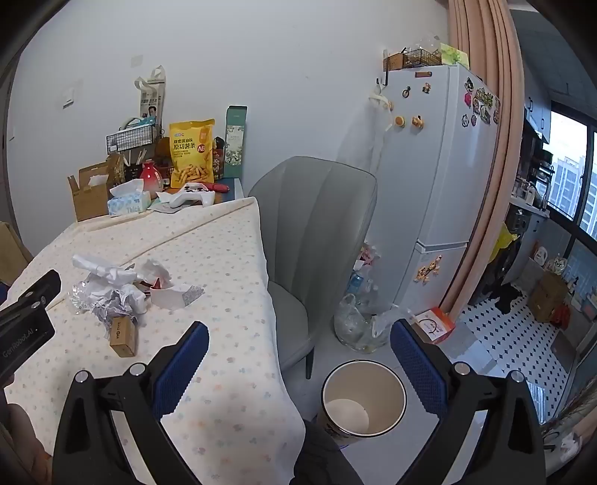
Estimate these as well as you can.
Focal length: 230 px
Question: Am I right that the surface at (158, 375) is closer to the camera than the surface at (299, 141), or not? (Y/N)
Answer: Y

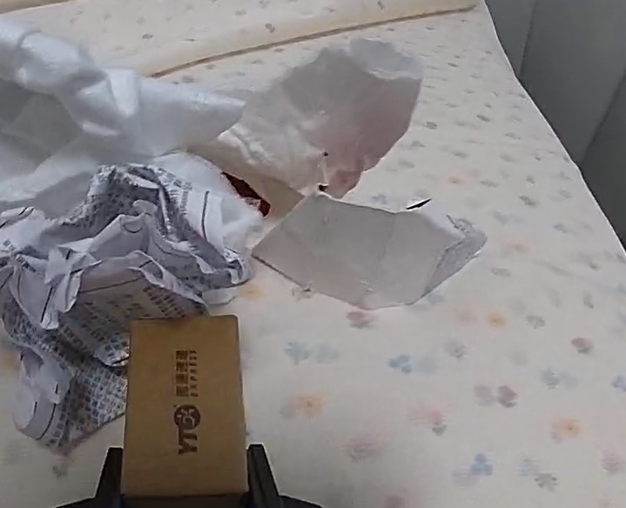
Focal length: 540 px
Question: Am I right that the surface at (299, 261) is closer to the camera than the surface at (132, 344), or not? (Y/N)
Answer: N

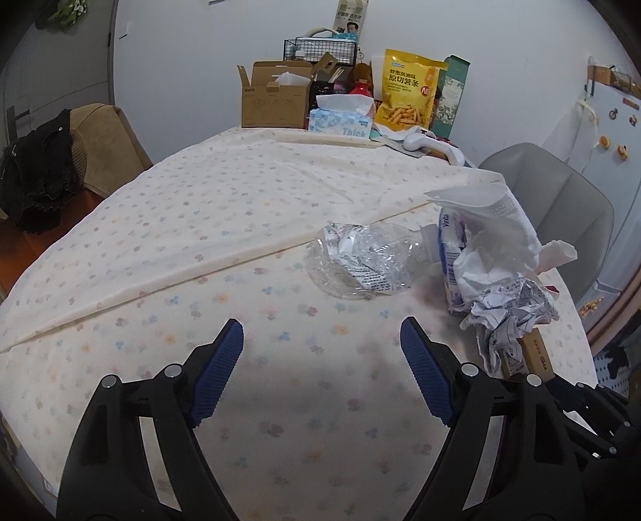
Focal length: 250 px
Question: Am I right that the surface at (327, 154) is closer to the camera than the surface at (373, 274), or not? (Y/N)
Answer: N

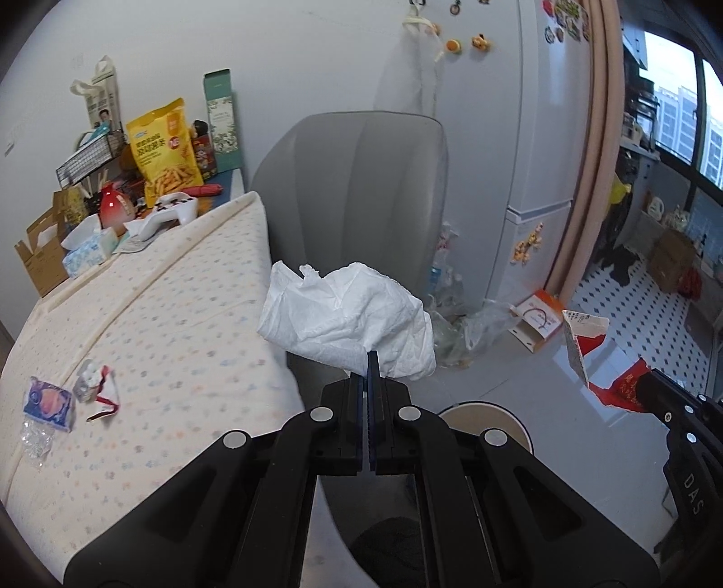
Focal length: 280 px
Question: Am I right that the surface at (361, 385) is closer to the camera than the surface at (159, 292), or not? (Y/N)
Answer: Y

